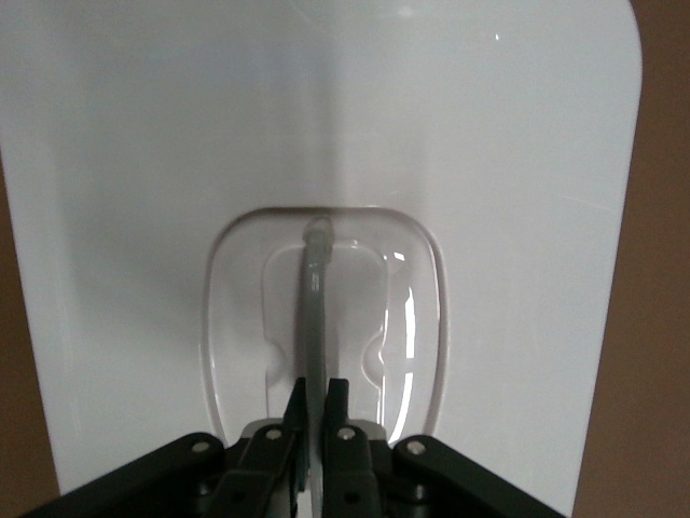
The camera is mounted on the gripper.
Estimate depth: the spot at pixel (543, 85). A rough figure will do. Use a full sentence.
Looking through the camera, the spot at pixel (543, 85) is about 7 inches away.
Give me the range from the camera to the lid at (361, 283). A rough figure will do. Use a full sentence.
Seen from the camera, the lid at (361, 283) lies at a depth of 8 inches.
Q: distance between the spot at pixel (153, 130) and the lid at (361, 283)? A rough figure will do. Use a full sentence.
The vector from the spot at pixel (153, 130) to the lid at (361, 283) has a length of 4 inches.
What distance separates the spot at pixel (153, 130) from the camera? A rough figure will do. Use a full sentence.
The spot at pixel (153, 130) has a depth from the camera of 7 inches.
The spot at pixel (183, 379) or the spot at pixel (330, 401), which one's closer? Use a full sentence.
Of the spot at pixel (183, 379) and the spot at pixel (330, 401), the one nearer the lens is the spot at pixel (330, 401).
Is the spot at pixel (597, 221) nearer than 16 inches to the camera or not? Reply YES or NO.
YES
